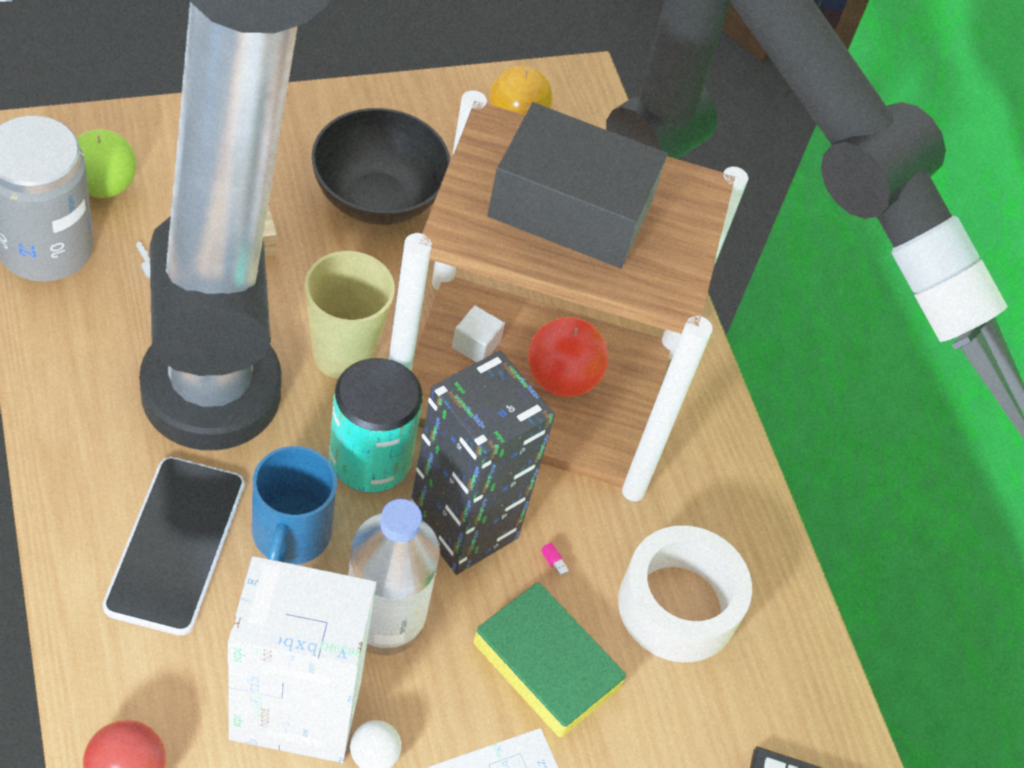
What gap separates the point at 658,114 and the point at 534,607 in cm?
46.9

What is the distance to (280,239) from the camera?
5.189 ft

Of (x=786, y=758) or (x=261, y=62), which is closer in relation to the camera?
(x=261, y=62)

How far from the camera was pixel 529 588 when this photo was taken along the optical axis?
137.6 cm

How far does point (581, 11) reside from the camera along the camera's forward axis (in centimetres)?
280.9

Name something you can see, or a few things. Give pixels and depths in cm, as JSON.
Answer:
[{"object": "bottle", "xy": [397, 574], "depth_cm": 124.9}, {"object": "plug", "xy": [554, 558], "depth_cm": 141.3}]

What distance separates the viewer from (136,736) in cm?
122.4

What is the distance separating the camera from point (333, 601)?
1.172 meters

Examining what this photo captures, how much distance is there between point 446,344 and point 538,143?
30.1cm

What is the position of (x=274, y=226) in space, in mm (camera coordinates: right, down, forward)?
(-232, -154, 1590)

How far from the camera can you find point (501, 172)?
1.255 meters

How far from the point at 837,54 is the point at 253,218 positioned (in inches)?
19.78

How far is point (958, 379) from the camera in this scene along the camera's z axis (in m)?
1.791

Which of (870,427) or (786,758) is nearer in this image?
(786,758)

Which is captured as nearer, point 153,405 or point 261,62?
point 261,62

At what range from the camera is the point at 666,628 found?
1.350 metres

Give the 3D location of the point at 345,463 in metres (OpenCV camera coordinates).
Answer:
(-0.144, 0.069, 1.407)

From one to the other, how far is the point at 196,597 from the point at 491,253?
37.8 centimetres
